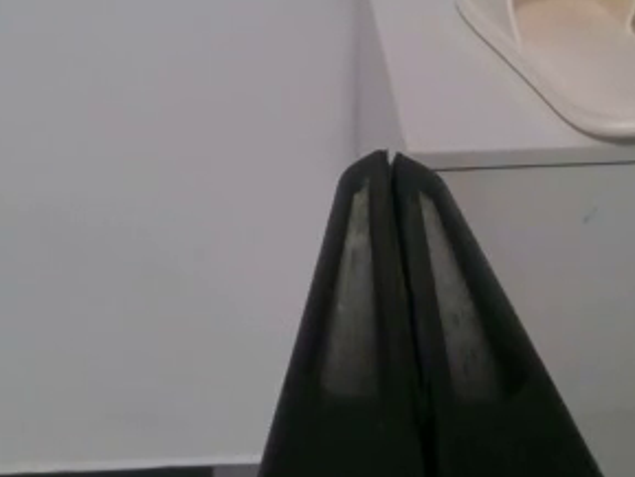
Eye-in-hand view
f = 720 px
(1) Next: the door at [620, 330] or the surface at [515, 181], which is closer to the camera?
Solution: The surface at [515, 181].
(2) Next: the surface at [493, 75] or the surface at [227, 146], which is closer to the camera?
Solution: The surface at [493, 75].
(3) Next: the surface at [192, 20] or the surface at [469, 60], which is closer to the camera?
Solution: The surface at [469, 60].
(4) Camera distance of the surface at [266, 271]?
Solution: 23.4 inches.
